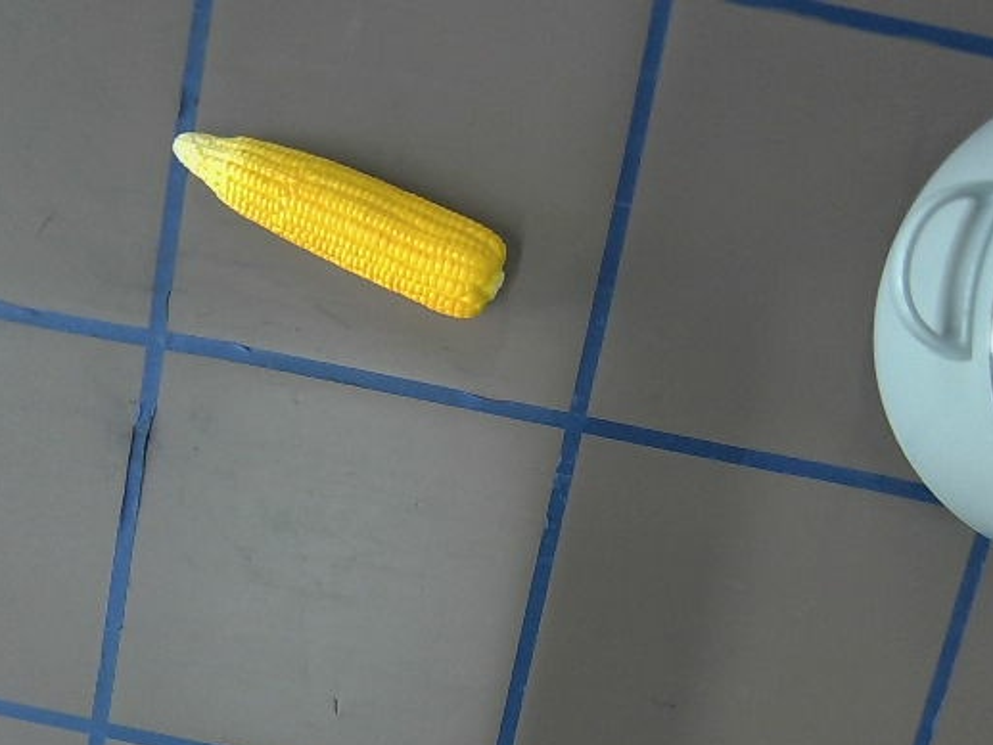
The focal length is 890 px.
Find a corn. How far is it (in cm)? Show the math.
Location: (378, 230)
Edge pixels: (180, 136), (499, 287)
Size in the image = √((499 - 180)² + (287 - 136)²) = 353 px
True size ≈ 18.3 cm
Distance from the camera = focal length · true size / size in the image = 890 · 18.3 / 353 = 46.1 cm
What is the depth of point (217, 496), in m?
0.51
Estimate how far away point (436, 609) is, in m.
0.52
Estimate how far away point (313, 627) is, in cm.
51.9
